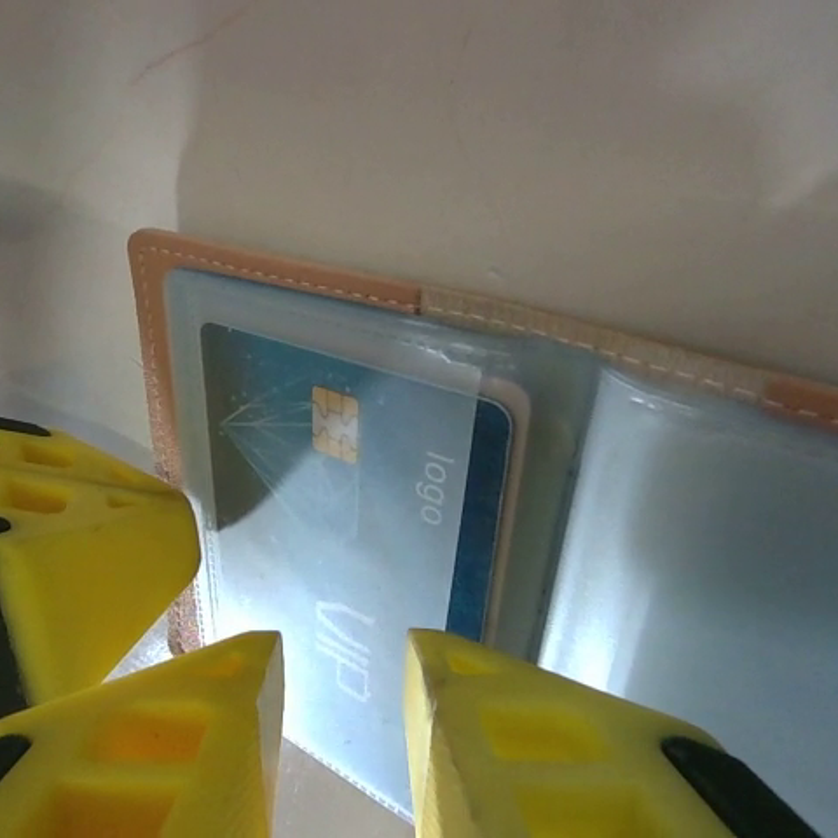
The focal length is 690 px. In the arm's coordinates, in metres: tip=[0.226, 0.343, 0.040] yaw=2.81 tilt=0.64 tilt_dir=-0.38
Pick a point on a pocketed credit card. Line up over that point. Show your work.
Pocketed credit card: pixel (360, 475)
Going straight down, the gripper lands at: (408, 601)
Gap right in the picture ≈ -0.009 m
Gap up in the picture ≈ 0.019 m
Picture right, in the arm's axes = (cos(yaw), sin(yaw)) = (cos(2.81), sin(2.81)) = (-0.946, 0.326)
Picture up, in the arm's axes = (-sin(yaw), cos(yaw)) = (-0.326, -0.946)
Move = gap right * picture right + gap up * picture up = -0.009 * (-0.946, 0.326) + 0.019 * (-0.326, -0.946) = (0.002, -0.021) m
Goal = tip + move = (0.226, 0.343) + (0.002, -0.021) = (0.228, 0.322) m
Distance to move = sqrt(0.002^2 + (-0.021)^2) = 0.021 m
Lined up already (within 0.02 m)? 0.021 >= 0.02, so no
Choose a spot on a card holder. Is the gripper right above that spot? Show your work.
Card holder: pixel (700, 568)
Going straight down, the gripper lands at: (408, 601)
Gap right in the picture ≈ 0.037 m
Gap up in the picture ≈ 0.021 m
Picture right, in the arm's axes = (cos(yaw), sin(yaw)) = (cos(2.81), sin(2.81)) = (-0.946, 0.326)
Picture up, in the arm's axes = (-sin(yaw), cos(yaw)) = (-0.326, -0.946)
Move = gap right * picture right + gap up * picture up = 0.037 * (-0.946, 0.326) + 0.021 * (-0.326, -0.946) = (-0.042, -0.008) m
Goal = tip + move = (0.226, 0.343) + (-0.042, -0.008) = (0.184, 0.335) m
Distance to move = sqrt((-0.042)^2 + (-0.008)^2) = 0.043 m
Lined up (within 0.02 m)? 0.043 >= 0.02, so no
